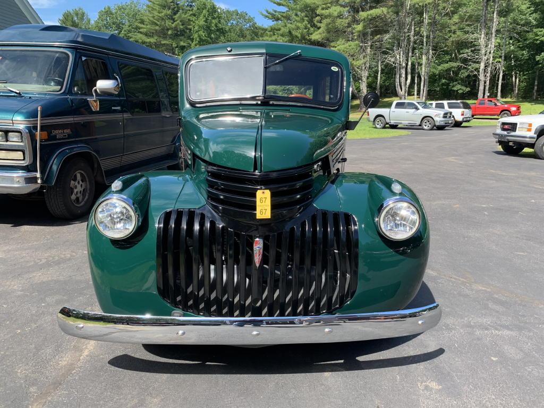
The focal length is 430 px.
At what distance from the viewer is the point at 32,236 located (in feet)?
17.9

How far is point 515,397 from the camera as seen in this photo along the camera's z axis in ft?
8.21

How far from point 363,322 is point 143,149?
6.54 metres

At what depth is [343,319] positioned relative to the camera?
2342 mm

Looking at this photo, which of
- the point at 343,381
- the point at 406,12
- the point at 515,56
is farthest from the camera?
the point at 515,56

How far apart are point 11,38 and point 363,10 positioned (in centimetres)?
3816

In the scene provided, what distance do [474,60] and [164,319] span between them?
175ft

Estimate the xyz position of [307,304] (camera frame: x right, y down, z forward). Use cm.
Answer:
(21, 60, 261)

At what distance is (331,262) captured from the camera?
2611 mm

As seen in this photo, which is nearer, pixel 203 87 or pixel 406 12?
pixel 203 87

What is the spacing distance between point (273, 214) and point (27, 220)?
4939 millimetres

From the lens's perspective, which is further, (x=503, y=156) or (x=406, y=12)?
(x=406, y=12)

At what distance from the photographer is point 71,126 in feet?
19.6

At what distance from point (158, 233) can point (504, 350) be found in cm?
247

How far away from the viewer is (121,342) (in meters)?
2.32

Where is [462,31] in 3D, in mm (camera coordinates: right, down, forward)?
(19695, -17882, 44812)

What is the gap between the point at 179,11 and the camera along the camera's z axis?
57.2 metres

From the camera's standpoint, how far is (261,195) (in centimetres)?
268

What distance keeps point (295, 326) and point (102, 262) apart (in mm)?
1275

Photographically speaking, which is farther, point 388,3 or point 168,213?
point 388,3

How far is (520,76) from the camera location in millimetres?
53531

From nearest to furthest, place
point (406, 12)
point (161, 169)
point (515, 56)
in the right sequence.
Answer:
point (161, 169) < point (406, 12) < point (515, 56)

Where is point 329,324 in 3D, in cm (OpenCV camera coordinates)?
(31, 65, 233)
